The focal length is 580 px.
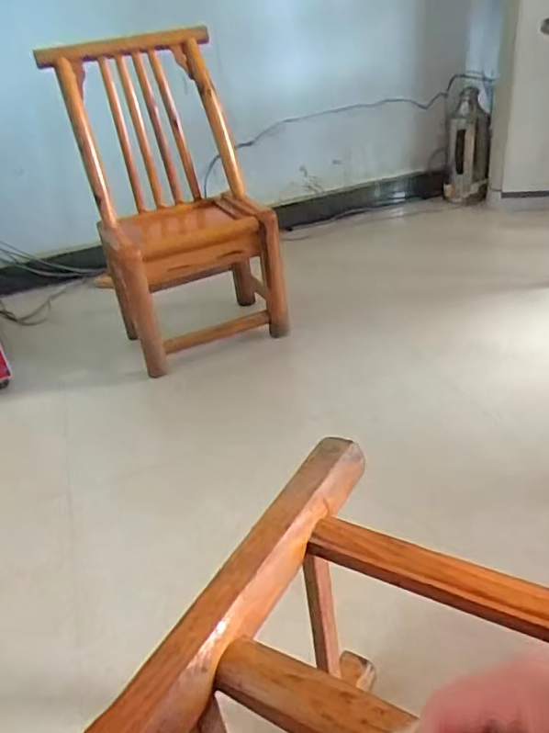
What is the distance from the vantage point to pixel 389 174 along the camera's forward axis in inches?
79.48

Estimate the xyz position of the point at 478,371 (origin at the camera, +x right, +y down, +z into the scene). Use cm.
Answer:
(41.2, 1.0, 117.7)

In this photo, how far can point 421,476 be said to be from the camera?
98.9 centimetres

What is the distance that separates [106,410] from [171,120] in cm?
67.2

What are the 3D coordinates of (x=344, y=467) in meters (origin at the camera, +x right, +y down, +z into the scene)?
(0.061, 0.087, 0.504)

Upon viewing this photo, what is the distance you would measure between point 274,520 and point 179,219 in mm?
1059

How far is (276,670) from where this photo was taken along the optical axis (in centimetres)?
35.9

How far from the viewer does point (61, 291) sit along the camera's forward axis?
1780 mm

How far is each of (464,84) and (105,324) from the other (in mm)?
1307

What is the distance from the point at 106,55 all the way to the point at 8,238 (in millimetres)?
752

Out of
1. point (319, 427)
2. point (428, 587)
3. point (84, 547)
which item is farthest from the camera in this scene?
point (319, 427)

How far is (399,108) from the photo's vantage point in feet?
5.74

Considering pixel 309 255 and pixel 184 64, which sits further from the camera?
pixel 309 255

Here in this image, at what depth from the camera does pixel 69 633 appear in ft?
2.65

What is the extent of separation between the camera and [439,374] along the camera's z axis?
1.18 meters

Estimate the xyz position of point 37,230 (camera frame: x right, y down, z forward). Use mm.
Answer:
(-729, -419, 1794)

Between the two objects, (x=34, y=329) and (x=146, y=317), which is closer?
(x=146, y=317)

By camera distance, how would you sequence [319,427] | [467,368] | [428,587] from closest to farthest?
[428,587], [319,427], [467,368]

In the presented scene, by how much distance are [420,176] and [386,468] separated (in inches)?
55.18

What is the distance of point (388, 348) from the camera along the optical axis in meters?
1.26

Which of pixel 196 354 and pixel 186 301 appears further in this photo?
pixel 186 301

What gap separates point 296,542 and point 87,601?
543 millimetres

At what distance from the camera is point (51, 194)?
69.34 inches
